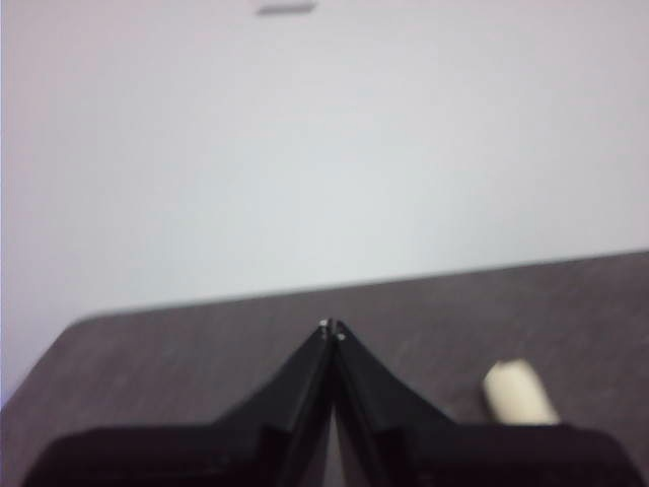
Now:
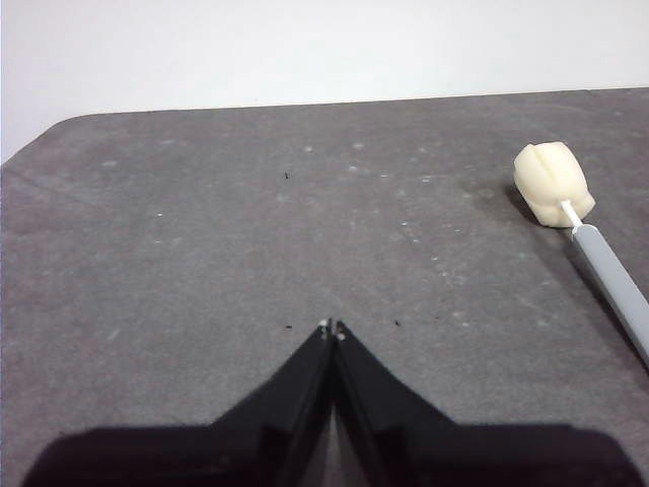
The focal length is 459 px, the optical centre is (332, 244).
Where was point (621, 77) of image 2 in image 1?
[572, 248]
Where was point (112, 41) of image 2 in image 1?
[122, 253]
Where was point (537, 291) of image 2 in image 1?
out of view
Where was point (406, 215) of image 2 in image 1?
hidden
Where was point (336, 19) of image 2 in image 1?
[319, 223]
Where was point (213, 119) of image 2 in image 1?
[212, 314]
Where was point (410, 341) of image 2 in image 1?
out of view
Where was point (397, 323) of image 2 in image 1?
out of view
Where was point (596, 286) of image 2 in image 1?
out of view
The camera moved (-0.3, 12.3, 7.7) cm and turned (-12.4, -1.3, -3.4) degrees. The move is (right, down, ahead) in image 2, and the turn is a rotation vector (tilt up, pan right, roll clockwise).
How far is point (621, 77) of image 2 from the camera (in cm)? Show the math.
Same point in image 1: (572, 248)
Lens distortion: small
With the camera's turn undone = (572, 248) rotated by (12.4, 1.3, 3.4) degrees = (592, 162)
Shift in y = 162 - 77 = 85 px
Pixels from centre = 162 - 244 = -82 px
Depth = (focal length × move down - pixels from centre × move ahead) / shift = (459 × 12.3 - (-82) × 7.7) / 85 = (5645.7 - (-631.4)) / 85 = 6277.1 / 85 = 73.8 cm
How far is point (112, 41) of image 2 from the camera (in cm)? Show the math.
Same point in image 1: (122, 253)
Lens distortion: small
With the camera's turn undone = (122, 253) rotated by (12.4, 1.3, 3.4) degrees = (133, 140)
Shift in y = 140 - 41 = 99 px
Pixels from centre = 140 - 244 = -104 px
Depth = (focal length × move down - pixels from centre × move ahead) / shift = (459 × 12.3 - (-104) × 7.7) / 99 = (5645.7 - (-800.8)) / 99 = 6446.5 / 99 = 65.1 cm
